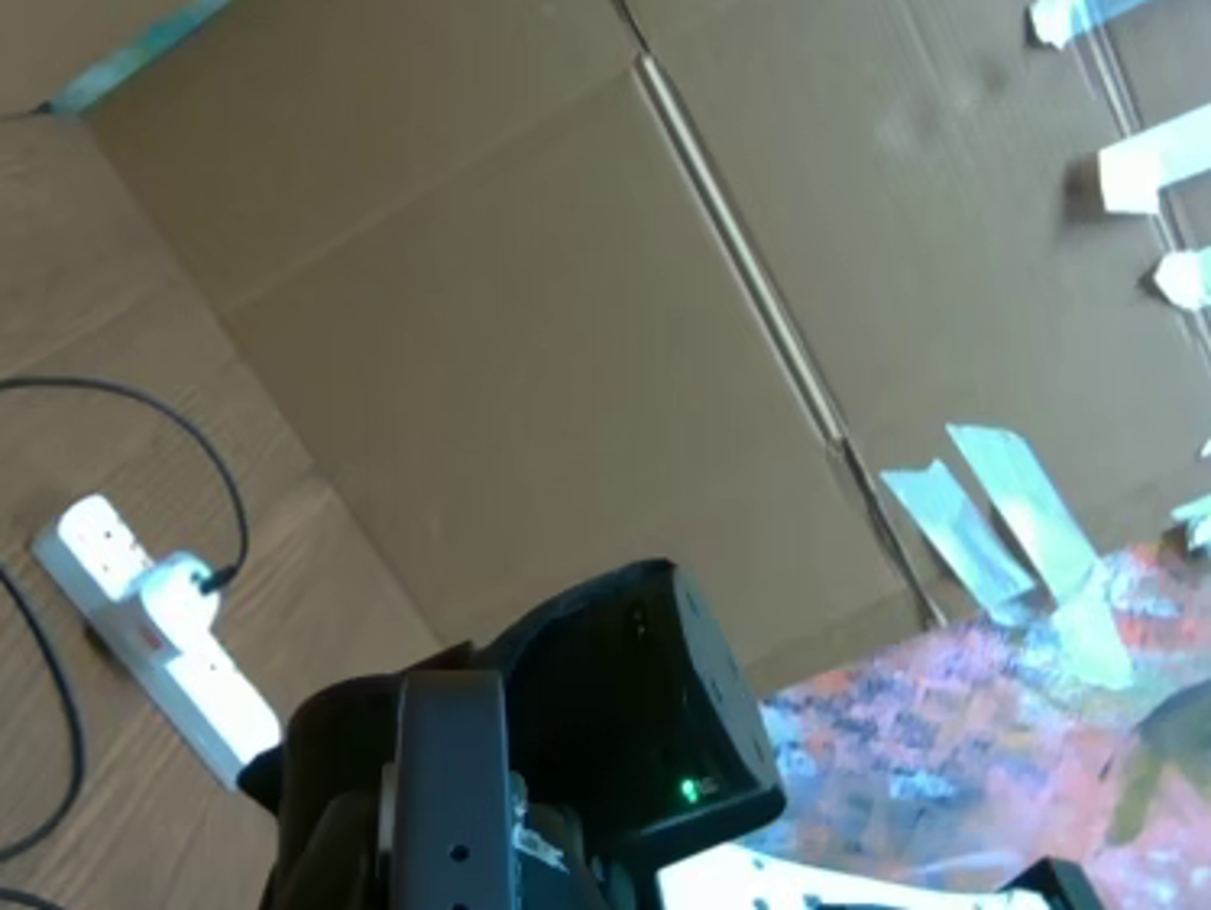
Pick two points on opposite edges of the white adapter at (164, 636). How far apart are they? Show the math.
Actual span ≈ 6.7 cm
Endpoints: (128, 666), (216, 595)
Span in the image = √((216 − 128)² + (666 − 595)²) = 113 px
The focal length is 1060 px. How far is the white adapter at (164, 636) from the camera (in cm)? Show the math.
Depth = focal length × actual span ÷ span in the image = 1060 × 6.7 ÷ 113 = 62.8 cm
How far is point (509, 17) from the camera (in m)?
0.85
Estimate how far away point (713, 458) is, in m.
0.96
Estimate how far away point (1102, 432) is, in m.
0.91
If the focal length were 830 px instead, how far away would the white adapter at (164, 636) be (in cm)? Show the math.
Depth = focal length × actual span ÷ span in the image = 830 × 6.7 ÷ 113 = 49.2 cm
